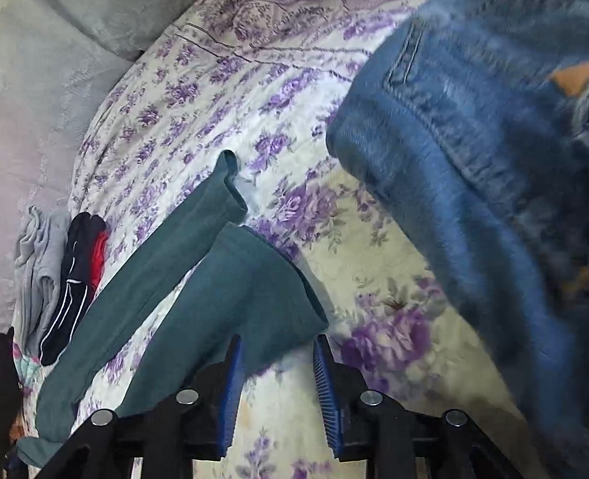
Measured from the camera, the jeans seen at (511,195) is 6.0 cm away.
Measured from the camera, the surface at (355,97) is 10.8 cm away.
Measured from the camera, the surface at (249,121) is 28.4 cm away.
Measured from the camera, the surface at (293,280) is 14.3 cm away.
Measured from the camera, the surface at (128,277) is 28.1 cm away.
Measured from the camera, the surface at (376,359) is 10.4 cm away.
